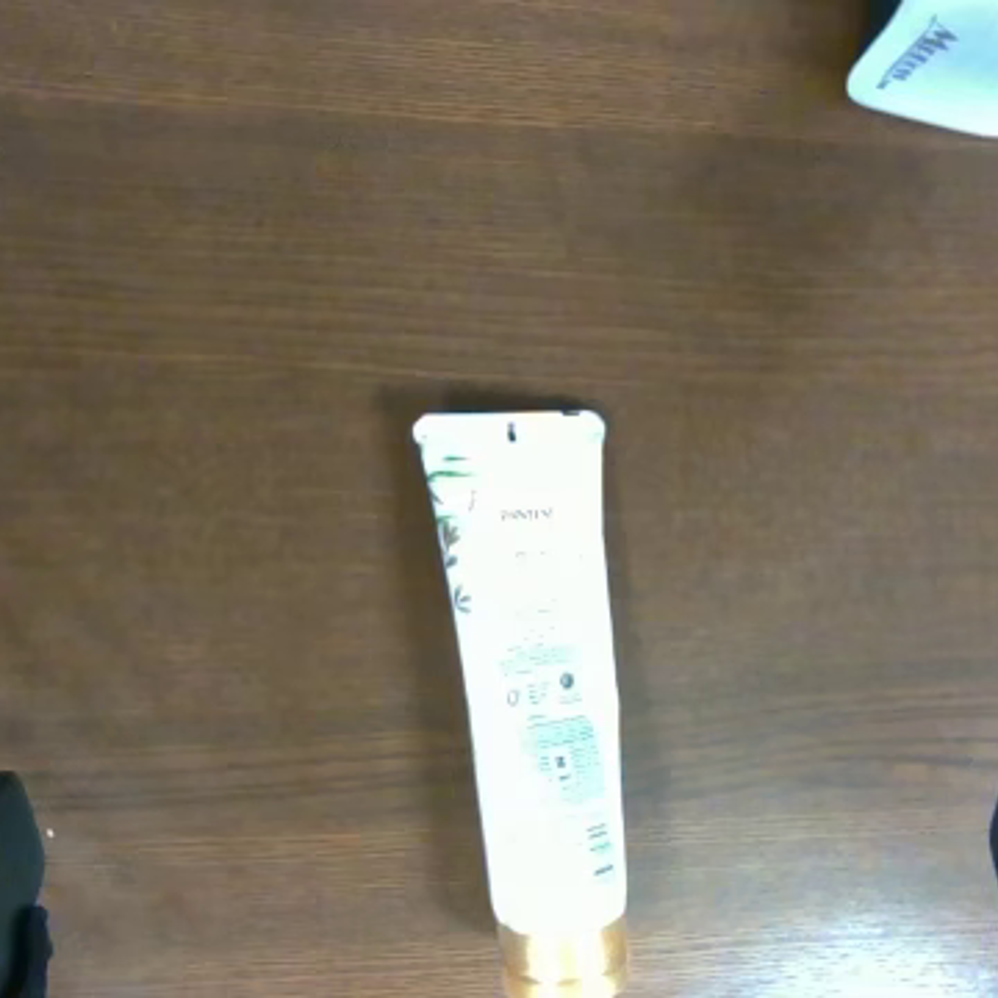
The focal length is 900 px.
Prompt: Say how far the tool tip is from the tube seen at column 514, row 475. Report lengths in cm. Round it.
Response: The fingertips are 25 centimetres from the tube seen at column 514, row 475.

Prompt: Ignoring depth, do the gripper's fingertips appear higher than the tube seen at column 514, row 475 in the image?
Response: No.

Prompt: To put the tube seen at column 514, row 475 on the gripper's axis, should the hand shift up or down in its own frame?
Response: To aim directly at the tube seen at column 514, row 475, the end effector must shift, in its own frame, down.

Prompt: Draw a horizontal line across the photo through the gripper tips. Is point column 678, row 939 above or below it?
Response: In the photo, point column 678, row 939 is below the gripper tips.

